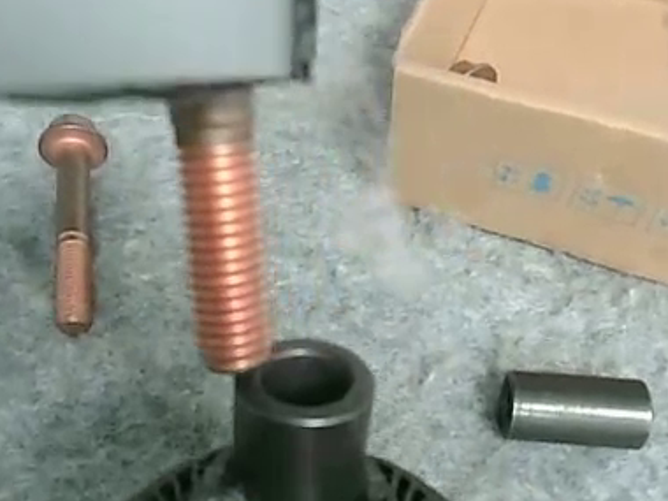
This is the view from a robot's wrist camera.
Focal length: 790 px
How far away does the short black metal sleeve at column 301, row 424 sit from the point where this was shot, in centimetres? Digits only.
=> 9.4
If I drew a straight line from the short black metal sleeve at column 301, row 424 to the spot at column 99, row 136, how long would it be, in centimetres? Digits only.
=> 18.8
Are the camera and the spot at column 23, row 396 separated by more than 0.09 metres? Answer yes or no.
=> Yes
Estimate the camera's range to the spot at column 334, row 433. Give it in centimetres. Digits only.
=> 9.7
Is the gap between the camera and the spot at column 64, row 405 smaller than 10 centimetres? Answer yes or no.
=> No
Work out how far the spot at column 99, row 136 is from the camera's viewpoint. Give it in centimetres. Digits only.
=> 25.9
